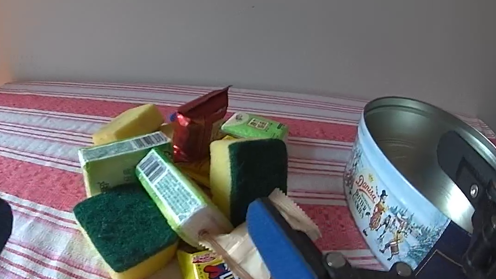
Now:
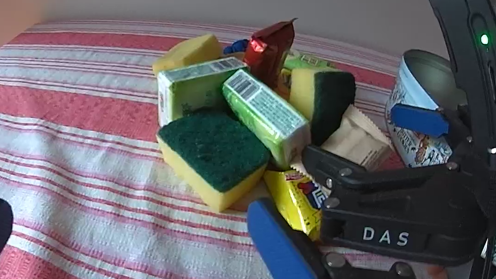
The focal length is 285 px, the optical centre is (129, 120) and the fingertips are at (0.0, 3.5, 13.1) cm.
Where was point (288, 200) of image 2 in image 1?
out of view
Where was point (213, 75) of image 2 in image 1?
[130, 154]
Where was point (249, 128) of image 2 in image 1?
[159, 208]
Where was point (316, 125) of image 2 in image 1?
[236, 202]
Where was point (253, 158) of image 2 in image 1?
[156, 240]
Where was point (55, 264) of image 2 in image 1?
out of view
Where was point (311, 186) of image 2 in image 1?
[221, 269]
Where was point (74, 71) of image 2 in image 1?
[26, 137]
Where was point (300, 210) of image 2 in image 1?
out of view
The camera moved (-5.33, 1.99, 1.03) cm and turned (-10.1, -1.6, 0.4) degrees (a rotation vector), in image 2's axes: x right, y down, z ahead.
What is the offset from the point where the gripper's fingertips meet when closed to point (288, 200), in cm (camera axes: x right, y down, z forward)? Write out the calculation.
Same point in image 1: out of view, so can't triangulate
Estimated depth ~ 14.6 cm
Right of the camera ~ 9.5 cm
Down from the camera ~ 4.8 cm
Offset = (right, down, depth) - fingertips = (9.5, 4.8, 14.6) - (0.0, 3.5, 13.1) = (9.5, 1.3, 1.5) cm
Between the fingers? no
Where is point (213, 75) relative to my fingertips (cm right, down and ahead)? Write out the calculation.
Same point in image 1: (130, 154)
Lens distortion: small
Without the rotation = (130, 154) rotated by (10.1, 1.6, -0.4) degrees = (138, 104)
Disparity in x = 138 - 213 = -75 px
Pixels from centre = 138 - 129 = 9 px
Depth = (focal length * move right - pixels from centre * move ahead) / disparity = (285 * (-5.33) - 9 * 1.03) / (-75) = (-1519.05 - 9.27) / (-75) = -1528.32 / (-75) = 20.4 cm
Right of the camera ~ 6.3 cm
Down from the camera ~ -3.3 cm
Offset = (right, down, depth) - fingertips = (6.3, -3.3, 20.4) - (0.0, 3.5, 13.1) = (6.3, -6.8, 7.3) cm
Between the fingers? no
